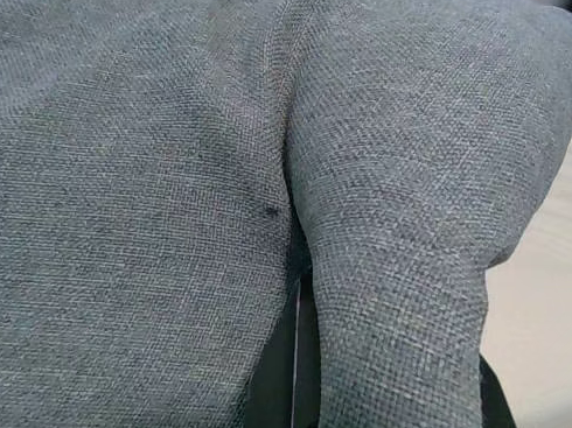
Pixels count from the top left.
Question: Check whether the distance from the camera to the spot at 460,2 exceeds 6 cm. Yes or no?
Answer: Yes.

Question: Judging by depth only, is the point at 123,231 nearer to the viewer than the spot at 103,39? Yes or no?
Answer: Yes.

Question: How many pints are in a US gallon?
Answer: 8 pints

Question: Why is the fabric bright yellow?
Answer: It isn't yellow; it's grey.

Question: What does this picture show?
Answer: It shows a close-up of grey woven fabric with a deep fold, and a pale surface to the right.

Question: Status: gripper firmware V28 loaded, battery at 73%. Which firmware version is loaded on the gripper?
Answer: V28

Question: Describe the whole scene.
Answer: Grey woven fabric fills most of the view, with a deep fold running down the middle. Something dark shows through the gap below the fold. A pale, smooth-looking surface is visible on the right.

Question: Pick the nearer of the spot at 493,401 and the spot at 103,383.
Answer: The spot at 493,401.

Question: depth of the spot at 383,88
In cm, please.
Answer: 9.6 cm.

